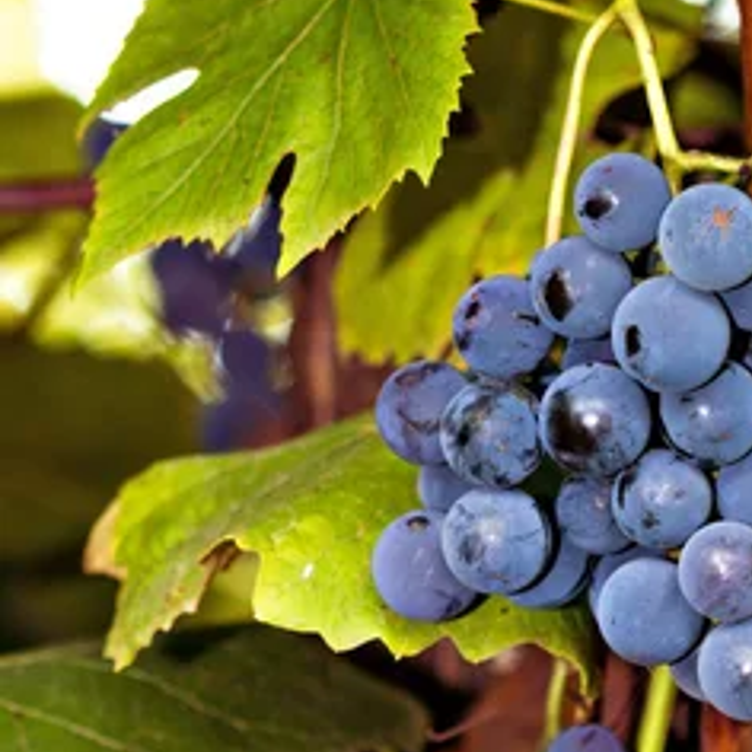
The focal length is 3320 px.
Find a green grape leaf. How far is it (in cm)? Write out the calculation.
Pixel: (291, 549)
Endpoints: (106, 517), (584, 613)
Apparent size = √((584 − 106)² + (613 − 517)²) = 488 px
Actual size ≈ 7.1 cm
Depth = focal length × actual size / apparent size = 3320 × 7.1 / 488 = 48.3 cm
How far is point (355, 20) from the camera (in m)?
0.489
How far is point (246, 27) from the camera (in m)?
0.498
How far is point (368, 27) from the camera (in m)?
0.487
